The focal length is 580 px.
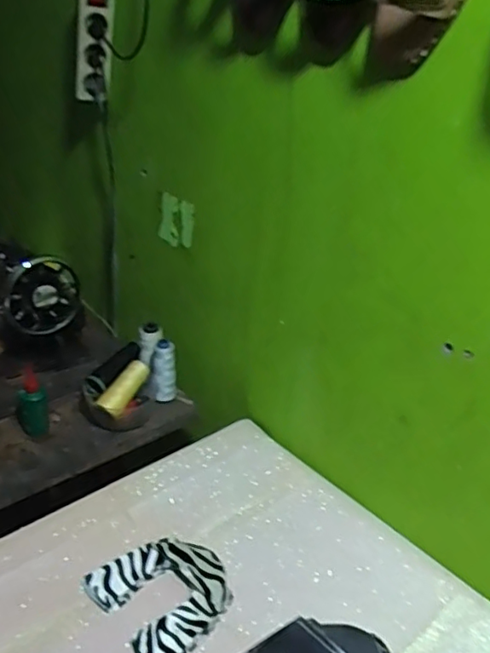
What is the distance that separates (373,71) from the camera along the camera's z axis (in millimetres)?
642

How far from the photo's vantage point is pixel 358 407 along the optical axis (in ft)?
2.630

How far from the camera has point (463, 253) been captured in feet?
2.067

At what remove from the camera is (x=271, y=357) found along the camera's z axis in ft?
3.186

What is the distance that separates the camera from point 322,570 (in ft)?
2.410

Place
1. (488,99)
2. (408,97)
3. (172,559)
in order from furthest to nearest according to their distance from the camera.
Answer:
(172,559) > (408,97) > (488,99)

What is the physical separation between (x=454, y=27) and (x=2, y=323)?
96.3 cm

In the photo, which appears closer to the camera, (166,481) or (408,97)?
(408,97)

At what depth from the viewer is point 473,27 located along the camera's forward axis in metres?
0.551

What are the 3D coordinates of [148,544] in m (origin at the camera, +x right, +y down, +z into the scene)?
(-0.124, 0.282, 0.728)

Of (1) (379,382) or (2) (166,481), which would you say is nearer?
(1) (379,382)

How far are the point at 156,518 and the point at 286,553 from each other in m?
0.186

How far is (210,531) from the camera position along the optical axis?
78.6cm

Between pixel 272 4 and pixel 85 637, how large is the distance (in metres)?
0.755

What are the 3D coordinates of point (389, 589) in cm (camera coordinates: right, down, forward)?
(18.4, 33.6, 72.4)

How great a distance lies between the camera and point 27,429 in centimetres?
92.1

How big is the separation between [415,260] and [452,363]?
125 mm

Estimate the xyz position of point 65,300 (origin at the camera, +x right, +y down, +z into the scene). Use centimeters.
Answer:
(-32.4, -4.5, 104.6)

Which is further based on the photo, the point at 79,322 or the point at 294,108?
the point at 79,322

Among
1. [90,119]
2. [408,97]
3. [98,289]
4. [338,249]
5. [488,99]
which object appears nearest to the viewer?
[488,99]

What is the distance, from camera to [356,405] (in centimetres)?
80.2

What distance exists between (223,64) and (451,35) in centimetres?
33.2

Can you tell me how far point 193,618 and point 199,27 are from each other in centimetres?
75.9
